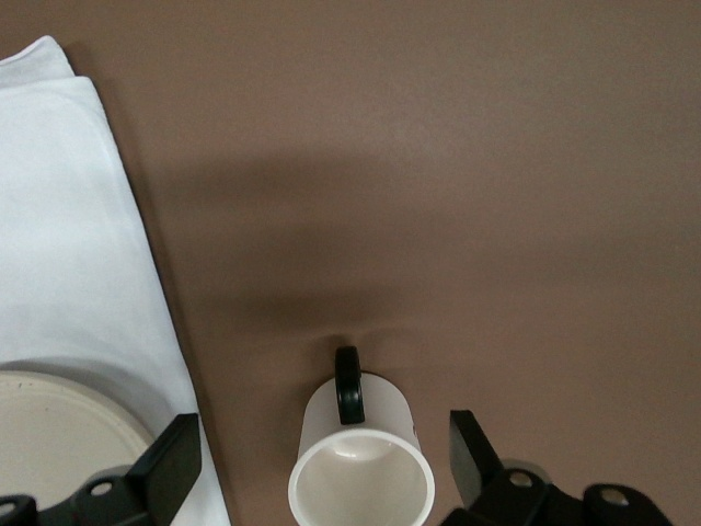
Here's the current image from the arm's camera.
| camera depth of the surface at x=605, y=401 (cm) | 35.7 |
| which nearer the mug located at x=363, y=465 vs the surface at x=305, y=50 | surface at x=305, y=50 |
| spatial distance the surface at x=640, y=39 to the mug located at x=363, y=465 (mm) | 382 |
